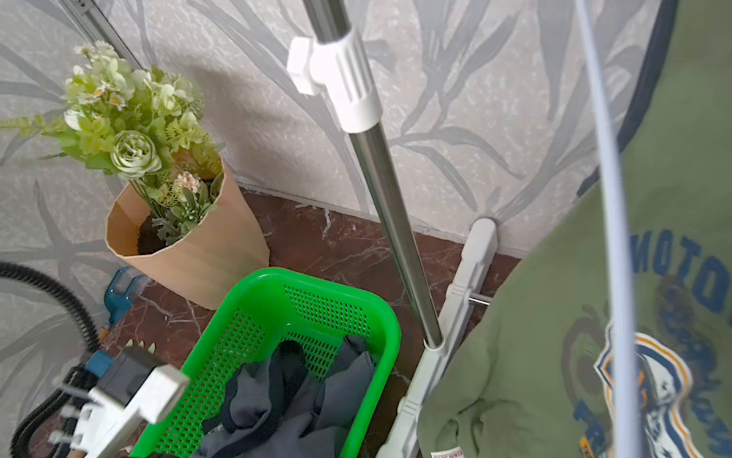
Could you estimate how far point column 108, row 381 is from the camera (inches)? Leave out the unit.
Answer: 10.4
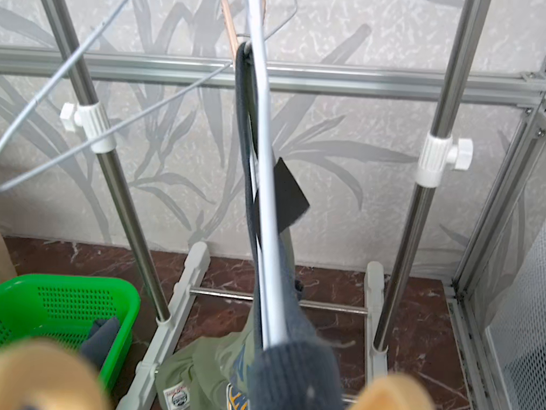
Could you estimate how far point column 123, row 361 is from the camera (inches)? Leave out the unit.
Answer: 23.9
